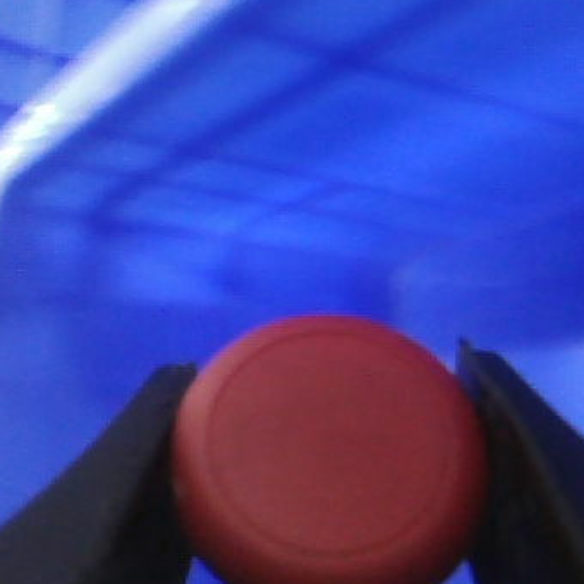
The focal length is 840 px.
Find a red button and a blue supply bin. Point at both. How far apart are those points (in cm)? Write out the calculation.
Red button: at (328, 468), depth ≈ 9.1 cm
Blue supply bin: at (509, 81), depth ≈ 18.8 cm
Offset across the image ≈ 6.8 cm
Depth offset = 18.8 − 9.1 = 9.7 cm
Total distance = √(offset across the image² + depth offset²) = √(6.8² + 9.7²) = 11.8 cm
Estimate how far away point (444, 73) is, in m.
0.184
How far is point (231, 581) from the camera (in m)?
0.088
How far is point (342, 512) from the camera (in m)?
0.089
